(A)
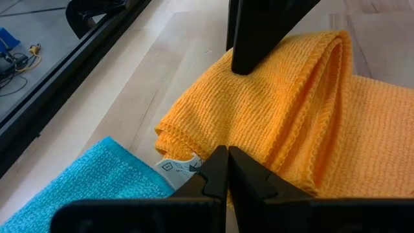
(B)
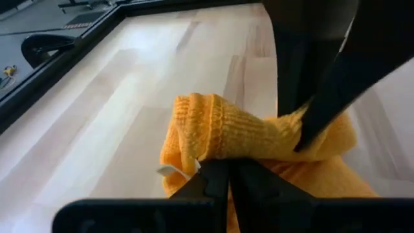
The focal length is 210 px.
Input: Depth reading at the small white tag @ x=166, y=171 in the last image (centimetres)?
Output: 10.7 centimeters
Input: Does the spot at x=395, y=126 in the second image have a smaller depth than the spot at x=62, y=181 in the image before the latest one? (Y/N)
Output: N
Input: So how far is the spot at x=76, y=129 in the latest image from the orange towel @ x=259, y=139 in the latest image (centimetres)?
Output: 19.4 centimeters
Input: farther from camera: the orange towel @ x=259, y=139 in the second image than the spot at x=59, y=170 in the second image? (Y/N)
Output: N
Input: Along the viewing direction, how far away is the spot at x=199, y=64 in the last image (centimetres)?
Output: 24.2 centimeters
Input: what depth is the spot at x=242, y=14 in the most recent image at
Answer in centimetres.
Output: 31.1 centimeters
